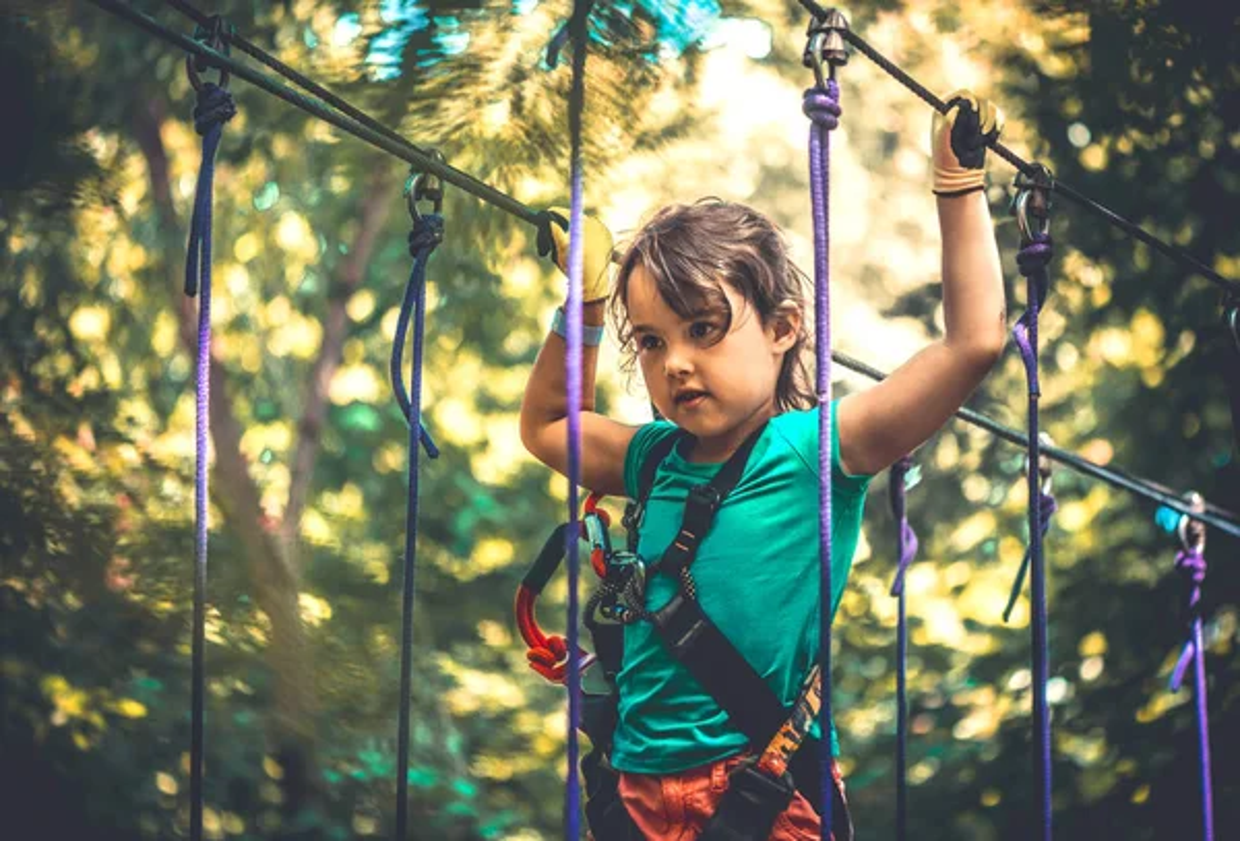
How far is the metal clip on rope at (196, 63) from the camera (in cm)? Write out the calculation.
Endpoints: (216, 15), (215, 87)
Actual size ≈ 6.9 cm
Size in the image = sqrt((216 - 215)^2 + (87 - 15)^2) = 72 px
Focal length ≈ 3010 px
Distance from the camera = focal length * actual size / size in the image = 3010 * 6.9 / 72 = 288.5 cm
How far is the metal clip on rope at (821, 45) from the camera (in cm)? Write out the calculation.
Endpoints: (813, 0), (816, 88)
Actual size ≈ 8.5 cm
Size in the image = sqrt((816 - 813)^2 + (88 - 0)^2) = 88 px
Distance from the camera = focal length * actual size / size in the image = 3010 * 8.5 / 88 = 290.7 cm
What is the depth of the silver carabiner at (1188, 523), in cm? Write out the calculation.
Endpoints: (1192, 491), (1191, 552)
Actual size ≈ 8.2 cm
Size in the image = sqrt((1192 - 1191)^2 + (552 - 491)^2) = 61 px
Distance from the camera = focal length * actual size / size in the image = 3010 * 8.2 / 61 = 404.6 cm
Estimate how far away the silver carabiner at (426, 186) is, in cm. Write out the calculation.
Endpoints: (428, 149), (428, 215)
Actual size ≈ 6.9 cm
Size in the image = 215 - 149 = 66 px
Distance from the camera = focal length * actual size / size in the image = 3010 * 6.9 / 66 = 314.7 cm
